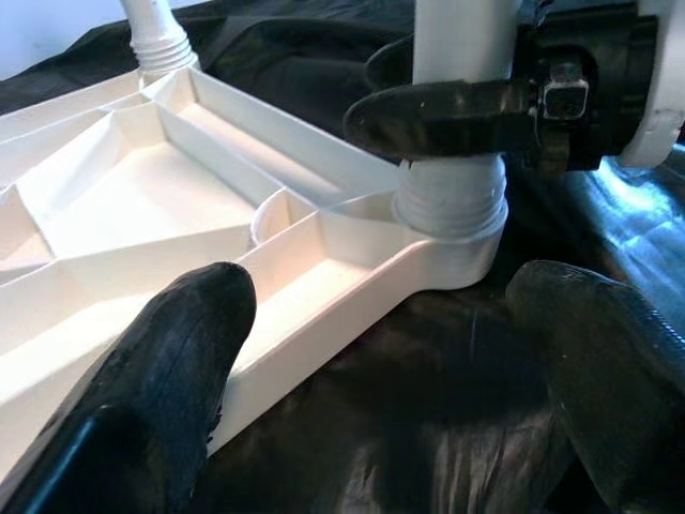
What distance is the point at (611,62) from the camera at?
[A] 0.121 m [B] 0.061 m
[A]
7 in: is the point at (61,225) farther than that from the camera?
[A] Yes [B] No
[A]
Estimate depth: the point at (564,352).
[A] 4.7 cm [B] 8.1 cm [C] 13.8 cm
[B]
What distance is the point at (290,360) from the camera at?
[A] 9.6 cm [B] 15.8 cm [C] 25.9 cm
[B]
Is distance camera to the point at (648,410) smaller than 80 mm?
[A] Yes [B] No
[A]
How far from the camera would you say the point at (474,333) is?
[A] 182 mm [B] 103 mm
[A]
